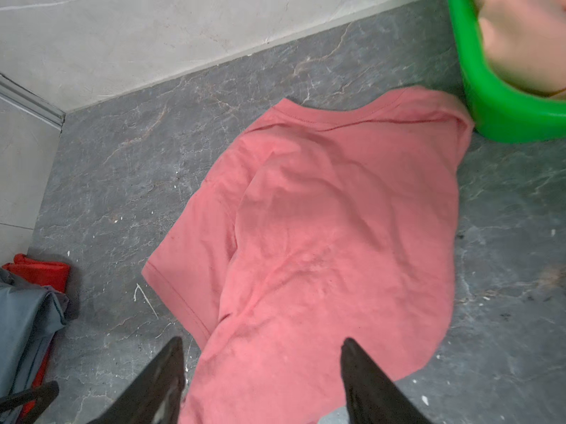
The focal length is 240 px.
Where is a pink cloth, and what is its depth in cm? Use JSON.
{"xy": [302, 255], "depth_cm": 25.9}
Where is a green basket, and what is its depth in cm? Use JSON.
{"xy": [515, 117], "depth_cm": 17.0}
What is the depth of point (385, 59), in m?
0.32
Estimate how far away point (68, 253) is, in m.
0.46
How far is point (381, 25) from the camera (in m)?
0.33
